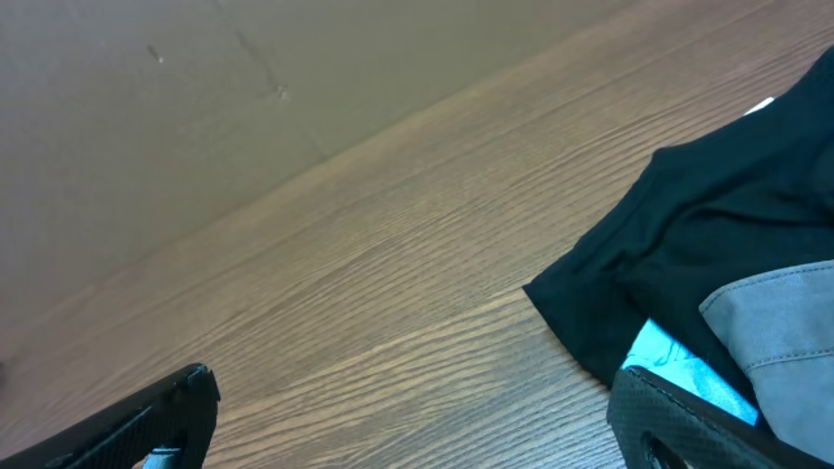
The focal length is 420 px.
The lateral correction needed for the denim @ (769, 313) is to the right.
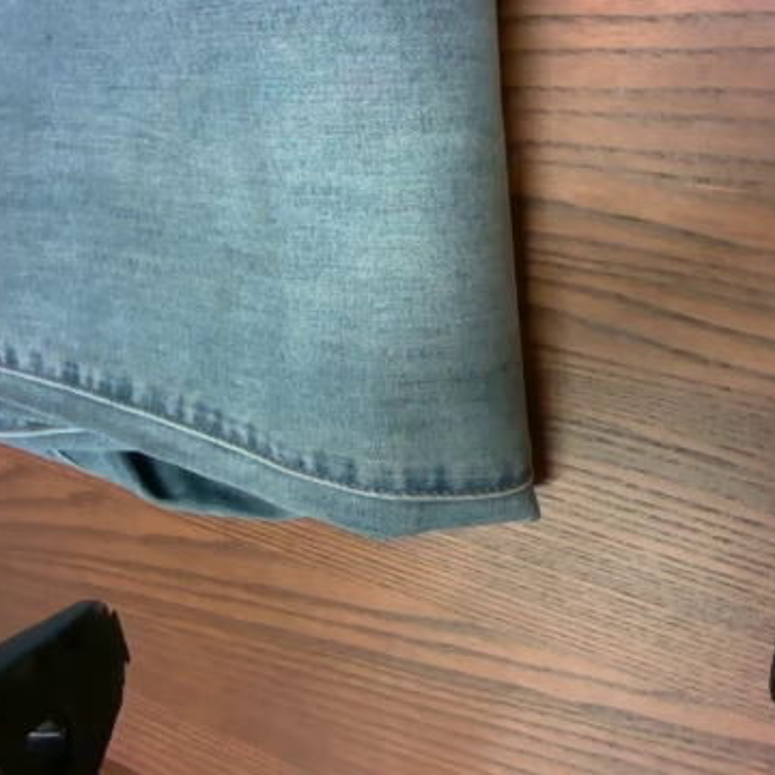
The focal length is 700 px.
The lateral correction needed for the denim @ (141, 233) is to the left.
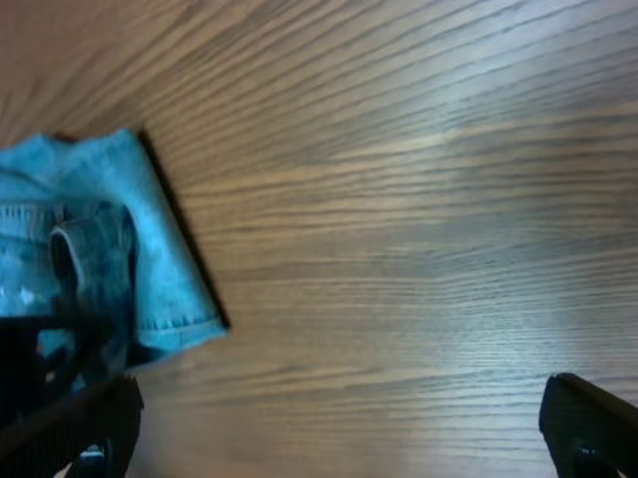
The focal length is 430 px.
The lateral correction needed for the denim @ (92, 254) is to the left.
